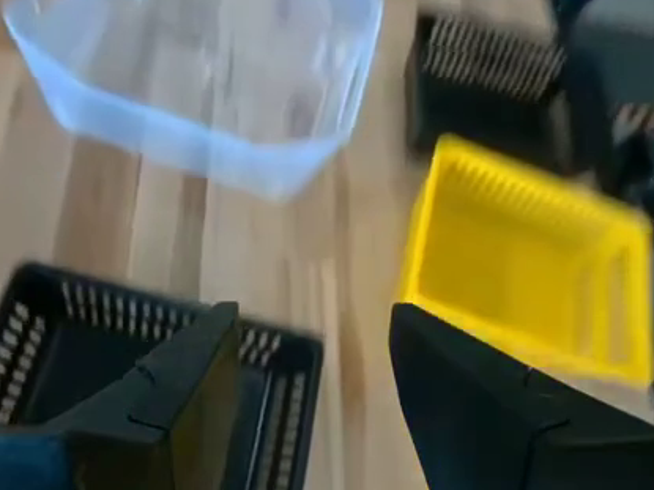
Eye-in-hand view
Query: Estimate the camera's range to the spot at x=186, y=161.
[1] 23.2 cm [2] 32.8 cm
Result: [2]
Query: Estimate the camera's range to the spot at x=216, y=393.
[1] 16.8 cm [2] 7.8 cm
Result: [2]
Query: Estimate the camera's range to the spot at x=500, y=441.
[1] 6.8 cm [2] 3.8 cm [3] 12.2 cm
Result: [1]
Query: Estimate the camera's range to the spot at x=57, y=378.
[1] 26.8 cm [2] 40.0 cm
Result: [1]
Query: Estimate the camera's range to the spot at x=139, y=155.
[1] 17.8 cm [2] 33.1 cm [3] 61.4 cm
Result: [2]
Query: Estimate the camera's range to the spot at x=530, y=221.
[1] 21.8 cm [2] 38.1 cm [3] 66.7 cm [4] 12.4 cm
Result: [2]
